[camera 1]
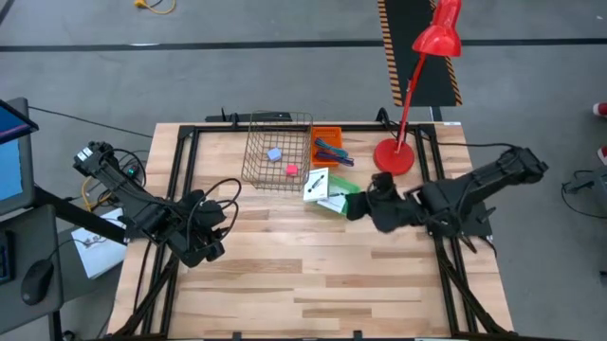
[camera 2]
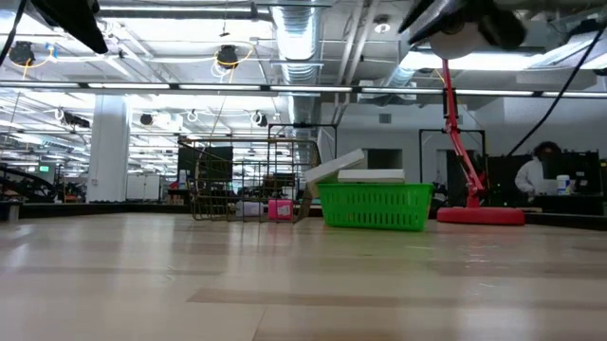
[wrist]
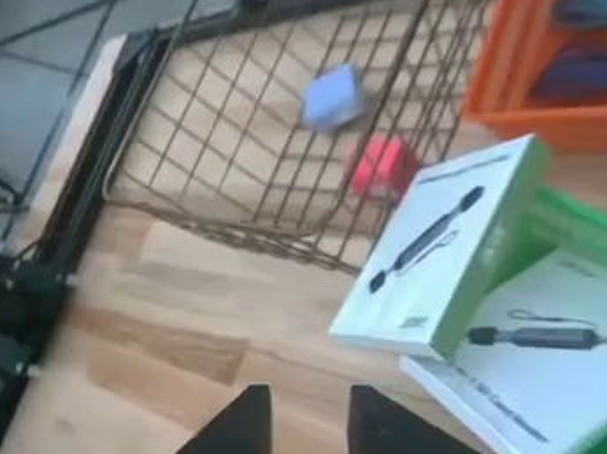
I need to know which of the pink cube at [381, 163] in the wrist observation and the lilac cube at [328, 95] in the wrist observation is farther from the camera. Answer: The lilac cube.
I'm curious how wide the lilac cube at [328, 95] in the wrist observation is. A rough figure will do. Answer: 47 millimeters.
